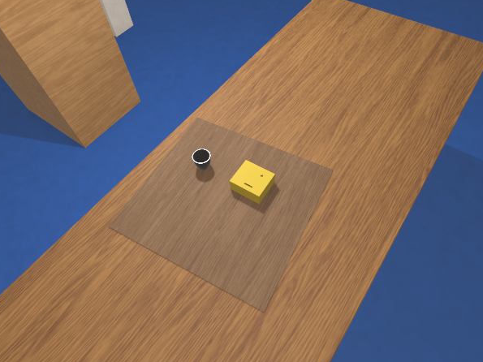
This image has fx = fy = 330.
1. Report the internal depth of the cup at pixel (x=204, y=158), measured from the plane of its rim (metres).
0.038
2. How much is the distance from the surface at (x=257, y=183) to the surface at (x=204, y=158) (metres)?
0.169
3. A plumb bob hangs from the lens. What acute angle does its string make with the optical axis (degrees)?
33
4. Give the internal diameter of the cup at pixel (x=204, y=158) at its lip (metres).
0.042
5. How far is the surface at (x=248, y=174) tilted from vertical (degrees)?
90
